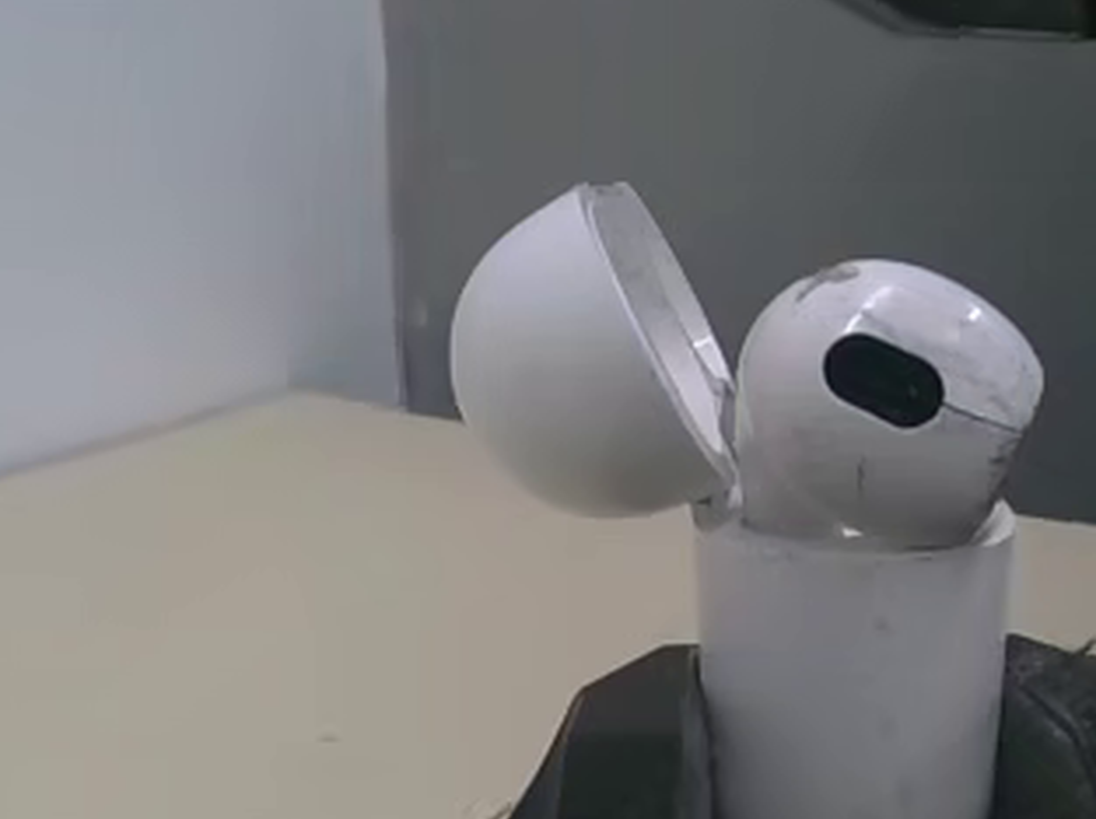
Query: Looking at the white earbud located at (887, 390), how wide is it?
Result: I'd estimate 0.7 inches.
